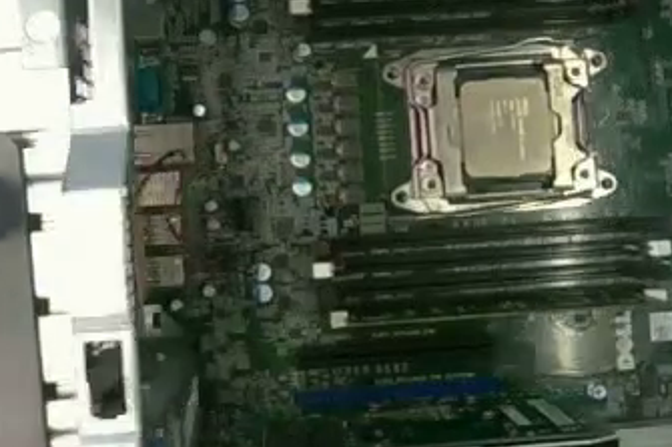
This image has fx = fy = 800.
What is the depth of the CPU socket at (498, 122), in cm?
35.8
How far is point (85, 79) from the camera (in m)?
0.223
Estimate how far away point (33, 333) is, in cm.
36.7
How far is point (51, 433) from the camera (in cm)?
37.0
